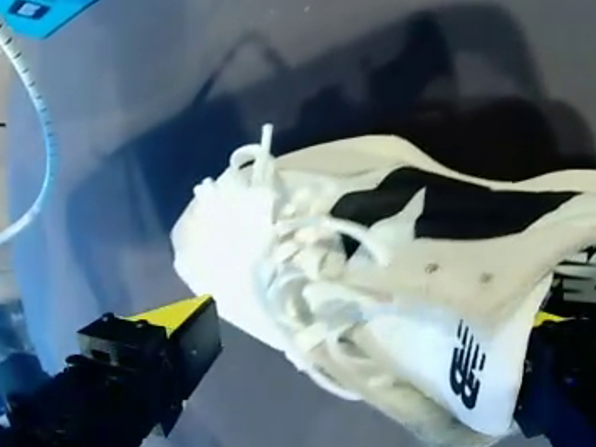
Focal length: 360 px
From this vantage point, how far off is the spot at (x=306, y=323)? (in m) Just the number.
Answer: 0.128
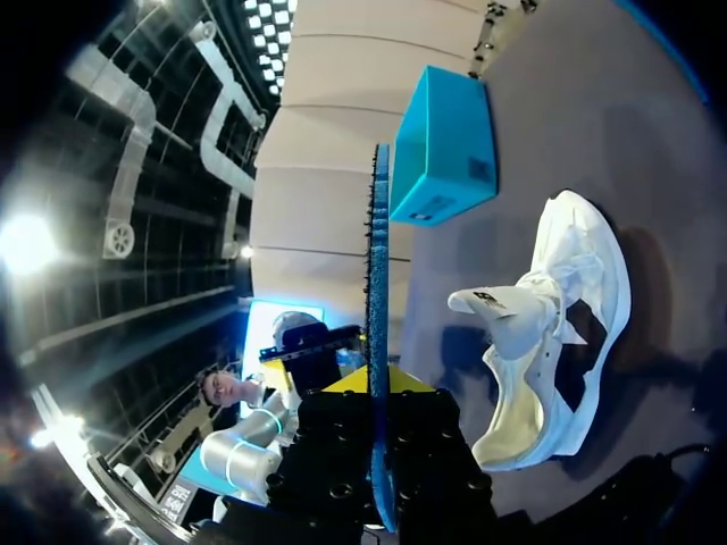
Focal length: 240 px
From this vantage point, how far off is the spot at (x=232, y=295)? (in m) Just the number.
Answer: 5.433
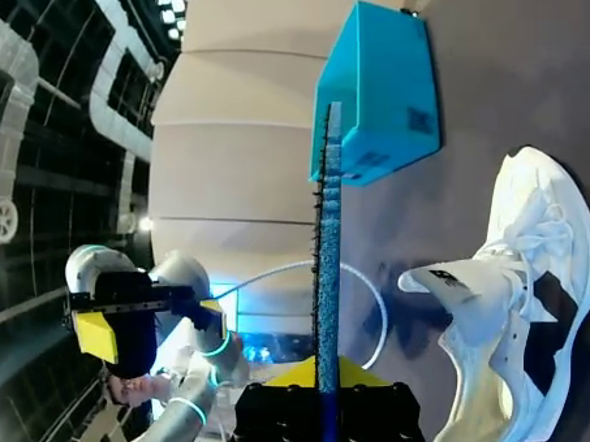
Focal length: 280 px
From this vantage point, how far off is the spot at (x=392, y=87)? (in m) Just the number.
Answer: 0.369
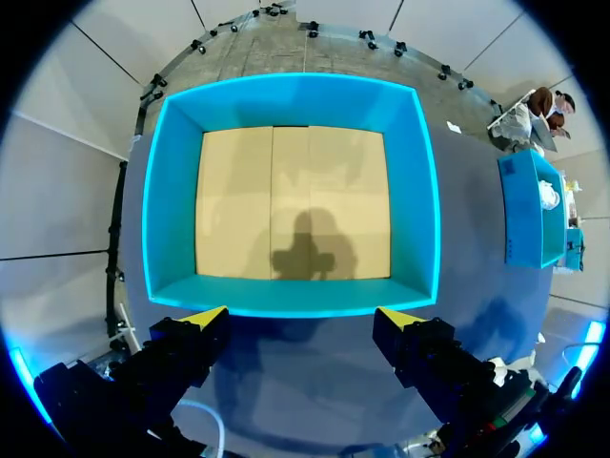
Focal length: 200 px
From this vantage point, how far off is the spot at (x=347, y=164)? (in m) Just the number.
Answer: 0.338
